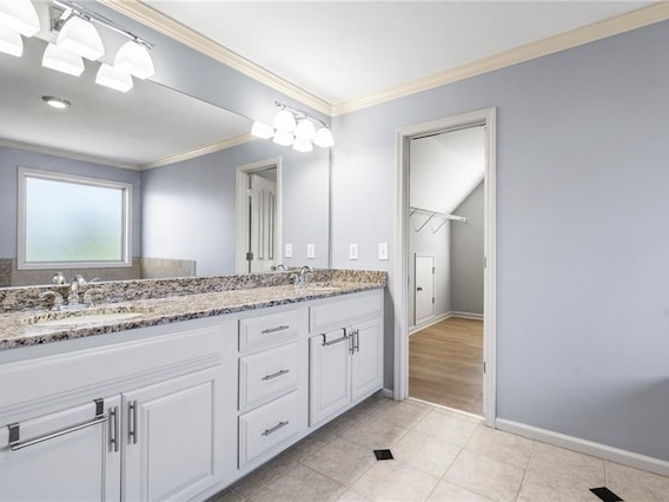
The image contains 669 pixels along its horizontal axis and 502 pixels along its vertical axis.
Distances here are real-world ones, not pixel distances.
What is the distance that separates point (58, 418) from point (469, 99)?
2528 millimetres

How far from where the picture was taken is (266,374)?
169 cm

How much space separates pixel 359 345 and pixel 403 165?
132cm

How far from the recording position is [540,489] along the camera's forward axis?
5.18 ft

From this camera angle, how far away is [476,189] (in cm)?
547

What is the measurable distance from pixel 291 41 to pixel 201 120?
70cm

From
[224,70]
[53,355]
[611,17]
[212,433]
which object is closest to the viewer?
[53,355]

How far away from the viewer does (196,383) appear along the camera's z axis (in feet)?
4.61

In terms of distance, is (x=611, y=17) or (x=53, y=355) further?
(x=611, y=17)

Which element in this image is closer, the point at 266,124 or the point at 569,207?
the point at 569,207

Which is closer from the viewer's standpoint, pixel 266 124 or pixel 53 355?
pixel 53 355

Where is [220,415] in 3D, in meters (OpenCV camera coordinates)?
(-0.47, 0.69, 1.49)

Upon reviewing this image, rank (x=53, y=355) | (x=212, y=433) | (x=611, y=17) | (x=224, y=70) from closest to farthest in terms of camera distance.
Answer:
1. (x=53, y=355)
2. (x=212, y=433)
3. (x=611, y=17)
4. (x=224, y=70)

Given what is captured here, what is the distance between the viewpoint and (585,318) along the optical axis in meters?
1.85

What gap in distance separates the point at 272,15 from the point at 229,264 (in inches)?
55.1

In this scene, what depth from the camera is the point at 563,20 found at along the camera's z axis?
178 centimetres

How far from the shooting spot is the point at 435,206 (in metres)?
4.99

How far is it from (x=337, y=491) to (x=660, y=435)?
1.61 meters

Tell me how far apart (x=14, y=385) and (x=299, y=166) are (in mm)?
2115

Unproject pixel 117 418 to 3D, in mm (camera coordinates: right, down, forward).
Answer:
(-709, 550, 1186)

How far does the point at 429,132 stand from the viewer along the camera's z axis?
2.44 metres

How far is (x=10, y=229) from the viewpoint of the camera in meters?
1.46

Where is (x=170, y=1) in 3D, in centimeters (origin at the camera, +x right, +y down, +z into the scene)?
(-79, -120, 173)
